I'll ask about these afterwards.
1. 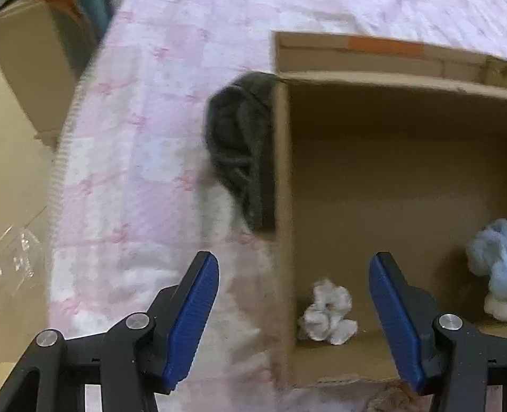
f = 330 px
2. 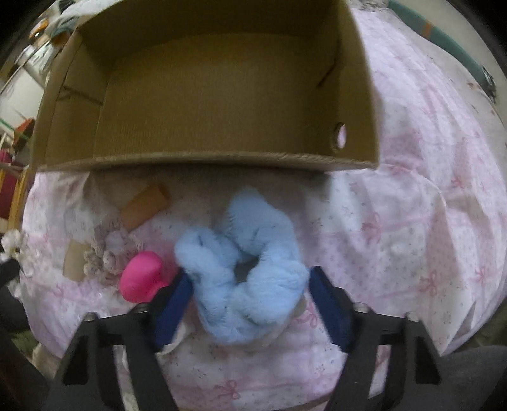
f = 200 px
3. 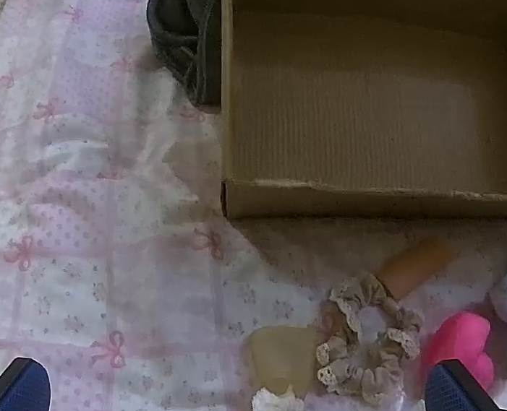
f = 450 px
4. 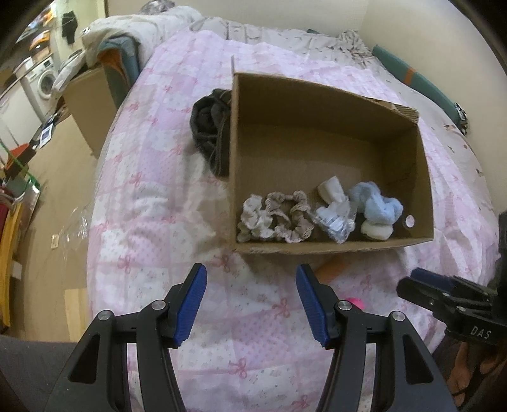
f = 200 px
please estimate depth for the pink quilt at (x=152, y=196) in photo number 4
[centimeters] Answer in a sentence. The pink quilt at (x=152, y=196) in photo number 4 is at a depth of 24.7 centimeters.
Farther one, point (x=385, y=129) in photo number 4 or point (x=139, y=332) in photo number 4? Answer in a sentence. Given point (x=385, y=129) in photo number 4 and point (x=139, y=332) in photo number 4, the farther one from the lens is point (x=385, y=129) in photo number 4.
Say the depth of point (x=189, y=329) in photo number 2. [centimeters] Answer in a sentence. The camera is separated from point (x=189, y=329) in photo number 2 by 12.9 centimeters.
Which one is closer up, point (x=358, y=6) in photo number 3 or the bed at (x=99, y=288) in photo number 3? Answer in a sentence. Weighing point (x=358, y=6) in photo number 3 against the bed at (x=99, y=288) in photo number 3 for camera distance, the nearer is the bed at (x=99, y=288) in photo number 3.
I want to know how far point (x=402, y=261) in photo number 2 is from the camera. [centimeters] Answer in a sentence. The camera's distance to point (x=402, y=261) in photo number 2 comes out to 13.4 centimeters.
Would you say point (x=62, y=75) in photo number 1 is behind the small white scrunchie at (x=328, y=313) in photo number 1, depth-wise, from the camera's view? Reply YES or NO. YES.
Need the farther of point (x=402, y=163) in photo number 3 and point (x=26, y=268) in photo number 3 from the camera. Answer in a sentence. Of point (x=402, y=163) in photo number 3 and point (x=26, y=268) in photo number 3, the more distant from the viewpoint is point (x=402, y=163) in photo number 3.
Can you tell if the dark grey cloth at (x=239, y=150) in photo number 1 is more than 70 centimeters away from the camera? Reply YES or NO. NO.
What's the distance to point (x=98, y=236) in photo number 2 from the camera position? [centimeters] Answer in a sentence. Along the camera's viewing axis, point (x=98, y=236) in photo number 2 is 14.2 centimeters out.
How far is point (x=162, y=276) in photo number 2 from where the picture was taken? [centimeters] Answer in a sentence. Point (x=162, y=276) in photo number 2 lies at roughly 13.0 centimeters from the camera.
